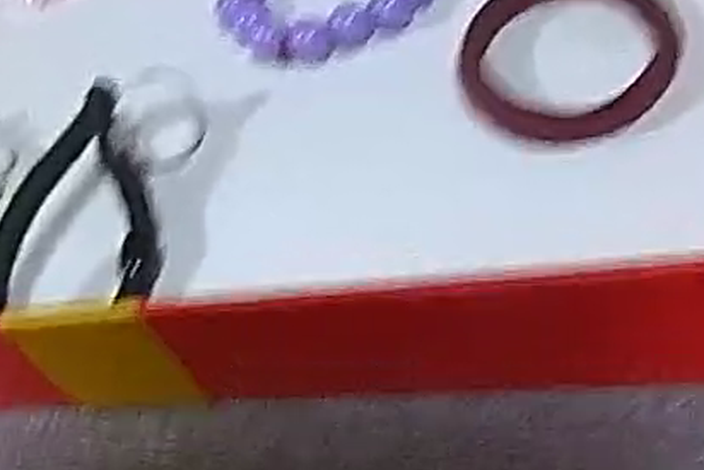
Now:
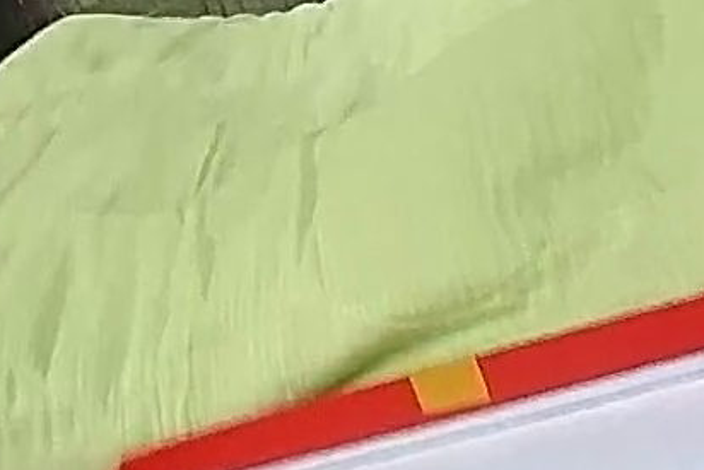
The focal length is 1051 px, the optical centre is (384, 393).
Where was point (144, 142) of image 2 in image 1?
out of view
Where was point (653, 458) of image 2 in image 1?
out of view
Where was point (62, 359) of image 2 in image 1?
out of view
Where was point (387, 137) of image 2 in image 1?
out of view
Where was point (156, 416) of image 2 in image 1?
out of view
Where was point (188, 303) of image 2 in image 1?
out of view
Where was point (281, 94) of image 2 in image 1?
out of view
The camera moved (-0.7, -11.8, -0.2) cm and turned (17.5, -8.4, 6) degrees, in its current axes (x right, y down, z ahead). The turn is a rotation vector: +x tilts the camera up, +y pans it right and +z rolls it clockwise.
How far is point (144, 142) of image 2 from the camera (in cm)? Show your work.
In image 1: out of view, so can't triangulate
Estimated depth ≈ 50.3 cm
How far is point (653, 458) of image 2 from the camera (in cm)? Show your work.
In image 1: out of view, so can't triangulate
Estimated depth ≈ 31.8 cm
